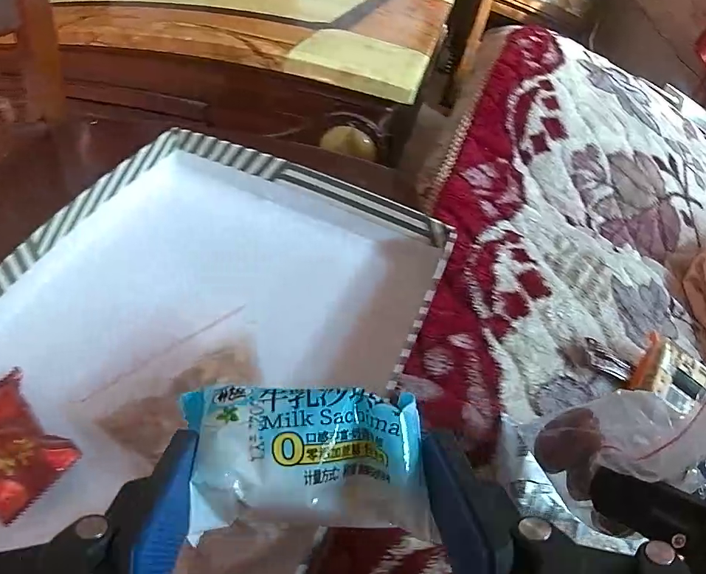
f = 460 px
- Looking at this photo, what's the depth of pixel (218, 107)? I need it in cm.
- Maybe 61.2 cm.
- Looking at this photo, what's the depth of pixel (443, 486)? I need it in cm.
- Maybe 9.7 cm.
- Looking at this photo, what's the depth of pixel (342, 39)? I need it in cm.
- Maybe 57.8 cm.
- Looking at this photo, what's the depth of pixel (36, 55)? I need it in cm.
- Maybe 30.6 cm.
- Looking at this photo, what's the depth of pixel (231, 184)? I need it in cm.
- Maybe 32.1 cm.
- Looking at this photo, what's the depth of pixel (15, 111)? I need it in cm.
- Maybe 68.1 cm.
